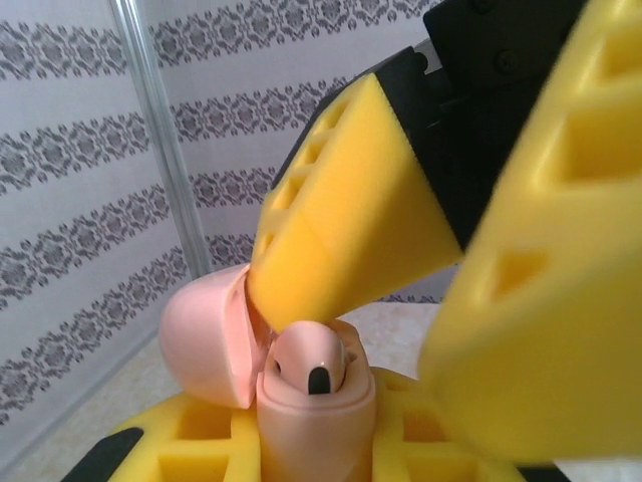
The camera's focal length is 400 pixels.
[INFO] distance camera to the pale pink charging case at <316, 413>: 5.7 centimetres
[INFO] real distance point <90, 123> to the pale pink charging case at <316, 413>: 70.6 centimetres
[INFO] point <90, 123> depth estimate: 62.5 centimetres
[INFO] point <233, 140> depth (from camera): 72.9 centimetres
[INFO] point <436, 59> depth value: 11.7 centimetres
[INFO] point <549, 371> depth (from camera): 3.3 centimetres
